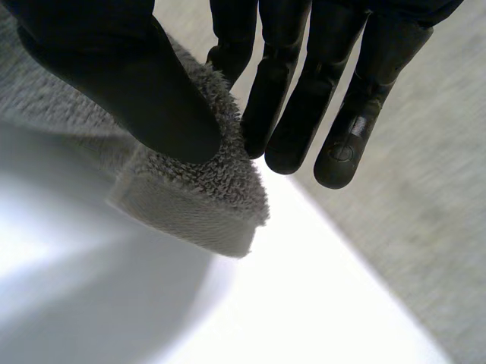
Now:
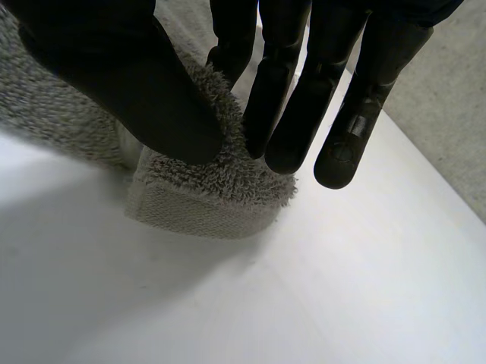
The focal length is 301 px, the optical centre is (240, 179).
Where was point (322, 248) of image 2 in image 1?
out of view
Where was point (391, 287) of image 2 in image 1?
out of view
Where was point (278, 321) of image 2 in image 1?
out of view
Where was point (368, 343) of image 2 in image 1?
out of view
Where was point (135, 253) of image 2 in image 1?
out of view
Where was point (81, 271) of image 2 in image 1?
out of view
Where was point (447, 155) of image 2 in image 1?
[379, 253]
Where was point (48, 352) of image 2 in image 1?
out of view
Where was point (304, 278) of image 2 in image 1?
out of view
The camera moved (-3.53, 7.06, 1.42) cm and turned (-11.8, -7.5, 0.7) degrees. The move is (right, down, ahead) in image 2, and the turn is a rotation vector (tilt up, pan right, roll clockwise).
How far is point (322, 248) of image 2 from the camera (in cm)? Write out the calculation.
In image 1: out of view, so can't triangulate
Estimated depth ≈ 20.7 cm
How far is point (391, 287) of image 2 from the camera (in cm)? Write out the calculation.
In image 1: out of view, so can't triangulate
Estimated depth ≈ 23.0 cm
